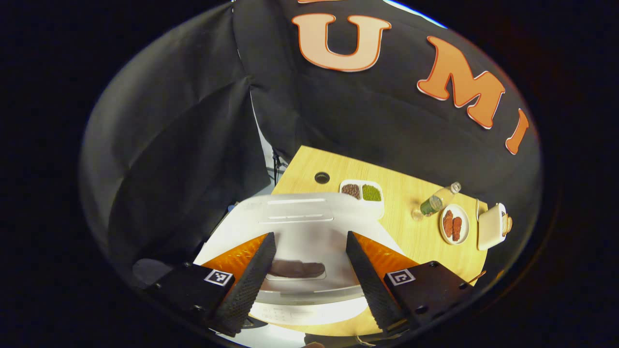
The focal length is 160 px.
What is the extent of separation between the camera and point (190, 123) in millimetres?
404

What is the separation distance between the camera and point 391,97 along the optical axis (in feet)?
1.350

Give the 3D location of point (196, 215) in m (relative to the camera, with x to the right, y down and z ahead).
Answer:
(-0.532, 0.212, 0.564)

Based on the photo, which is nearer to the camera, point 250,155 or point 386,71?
point 386,71

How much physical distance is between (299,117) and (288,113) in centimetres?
6.1

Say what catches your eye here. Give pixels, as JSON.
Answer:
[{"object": "rice cooker", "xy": [309, 251]}]

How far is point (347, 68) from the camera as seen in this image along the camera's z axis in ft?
1.303

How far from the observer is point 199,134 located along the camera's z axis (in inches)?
18.50

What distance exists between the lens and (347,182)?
560 millimetres

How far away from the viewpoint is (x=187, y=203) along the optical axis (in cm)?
49.7

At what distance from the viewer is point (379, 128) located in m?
0.540

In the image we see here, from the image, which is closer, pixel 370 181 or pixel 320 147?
pixel 370 181

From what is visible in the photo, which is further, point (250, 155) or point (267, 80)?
point (250, 155)

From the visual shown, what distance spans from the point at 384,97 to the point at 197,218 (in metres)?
0.977

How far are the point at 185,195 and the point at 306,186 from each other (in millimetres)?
505

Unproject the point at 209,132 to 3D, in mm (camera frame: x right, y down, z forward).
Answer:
(-408, -205, 513)

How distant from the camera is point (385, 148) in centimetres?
59.9

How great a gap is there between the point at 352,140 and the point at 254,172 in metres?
0.700
